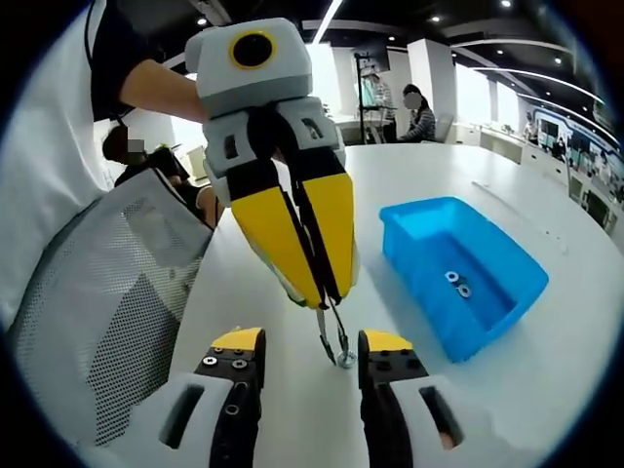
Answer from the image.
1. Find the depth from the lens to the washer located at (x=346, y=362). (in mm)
133 mm
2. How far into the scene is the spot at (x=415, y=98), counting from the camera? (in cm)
157.8 cm
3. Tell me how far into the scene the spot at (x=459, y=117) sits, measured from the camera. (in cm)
295.8 cm
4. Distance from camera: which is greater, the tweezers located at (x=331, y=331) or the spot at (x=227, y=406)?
the tweezers located at (x=331, y=331)
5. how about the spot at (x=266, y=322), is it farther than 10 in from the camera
no
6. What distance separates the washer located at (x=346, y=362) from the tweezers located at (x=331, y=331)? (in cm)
3.1 cm
